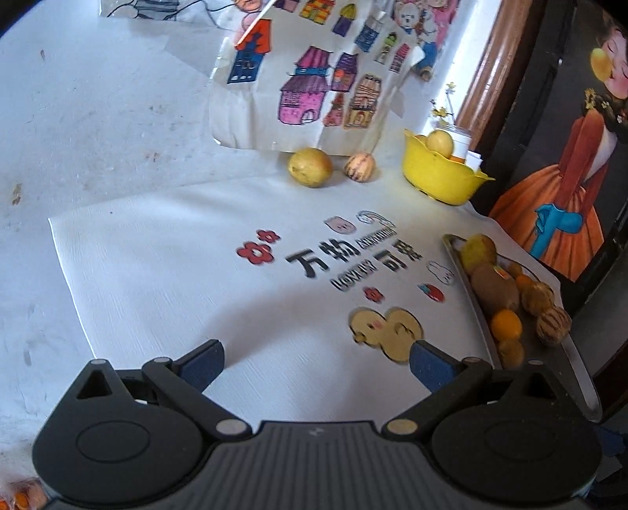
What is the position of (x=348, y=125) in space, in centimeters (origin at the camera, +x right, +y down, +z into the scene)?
(5.1, -23.2, 42.2)

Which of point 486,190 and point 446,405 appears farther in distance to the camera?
point 486,190

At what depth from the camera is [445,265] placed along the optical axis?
0.340 m

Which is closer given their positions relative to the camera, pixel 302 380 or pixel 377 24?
pixel 302 380

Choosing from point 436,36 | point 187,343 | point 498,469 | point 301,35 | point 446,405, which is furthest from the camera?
point 436,36

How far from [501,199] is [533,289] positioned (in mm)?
649

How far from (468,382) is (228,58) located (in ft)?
1.038

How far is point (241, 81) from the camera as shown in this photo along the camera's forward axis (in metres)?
0.255

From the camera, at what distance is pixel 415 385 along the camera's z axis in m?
0.182

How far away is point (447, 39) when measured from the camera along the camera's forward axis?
0.450m

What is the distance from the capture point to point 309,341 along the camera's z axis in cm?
18.6

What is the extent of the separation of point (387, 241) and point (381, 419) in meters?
0.224

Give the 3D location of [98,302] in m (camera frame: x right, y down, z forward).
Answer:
(-0.139, 0.020, 0.148)

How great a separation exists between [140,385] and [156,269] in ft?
0.420

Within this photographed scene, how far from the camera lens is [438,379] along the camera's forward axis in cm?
10.6

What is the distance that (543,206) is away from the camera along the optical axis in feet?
2.519

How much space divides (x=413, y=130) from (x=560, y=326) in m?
0.535

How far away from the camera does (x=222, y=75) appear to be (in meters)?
0.233

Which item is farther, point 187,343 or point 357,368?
point 357,368

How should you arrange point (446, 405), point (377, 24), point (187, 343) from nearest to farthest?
point (446, 405) → point (187, 343) → point (377, 24)

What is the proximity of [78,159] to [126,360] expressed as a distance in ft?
0.618

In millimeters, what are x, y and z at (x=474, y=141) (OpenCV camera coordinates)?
(380, -313, 575)

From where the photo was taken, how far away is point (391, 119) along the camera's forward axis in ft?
1.696
